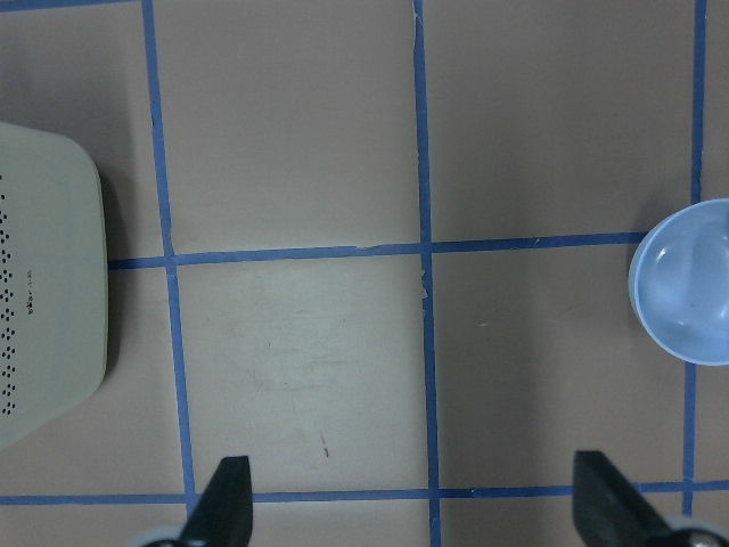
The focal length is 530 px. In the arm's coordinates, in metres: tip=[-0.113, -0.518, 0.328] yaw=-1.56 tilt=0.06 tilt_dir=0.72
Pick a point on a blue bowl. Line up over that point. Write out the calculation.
Blue bowl: at (679, 267)
Going straight down, the gripper lands at: (398, 313)
Error right in the picture ≈ 0.249 m
Error up in the picture ≈ 0.040 m
Picture right, in the arm's axes = (cos(yaw), sin(yaw)) = (cos(-1.56), sin(-1.56)) = (0.011, -1.000)
Picture up, in the arm's axes = (-sin(yaw), cos(yaw)) = (1.000, 0.011)
Move = error right × picture right + error up × picture up = 0.249 × (0.011, -1.000) + 0.040 × (1.000, 0.011) = (0.043, -0.249) m
New position = tip + move = (-0.113, -0.518) + (0.043, -0.249) = (-0.070, -0.767) m
Distance to move = √(0.043² + (-0.249)²) = 0.253 m
Lined up already (within 0.02 m)? 0.253 ≥ 0.02, so no
